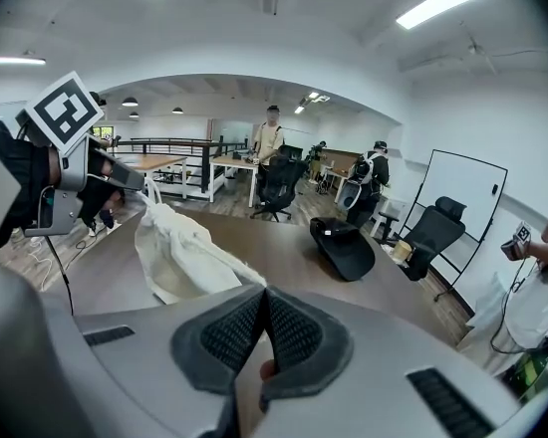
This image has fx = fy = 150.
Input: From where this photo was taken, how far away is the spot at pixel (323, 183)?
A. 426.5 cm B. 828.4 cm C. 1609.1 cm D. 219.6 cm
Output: A. 426.5 cm
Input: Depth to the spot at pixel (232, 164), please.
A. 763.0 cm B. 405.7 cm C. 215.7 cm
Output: C. 215.7 cm
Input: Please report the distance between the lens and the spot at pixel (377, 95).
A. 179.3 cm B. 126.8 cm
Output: A. 179.3 cm
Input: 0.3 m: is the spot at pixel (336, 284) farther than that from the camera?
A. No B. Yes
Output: B. Yes
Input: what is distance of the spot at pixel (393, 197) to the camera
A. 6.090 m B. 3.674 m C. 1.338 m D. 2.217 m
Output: D. 2.217 m
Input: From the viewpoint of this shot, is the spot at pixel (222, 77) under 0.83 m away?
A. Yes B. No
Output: B. No
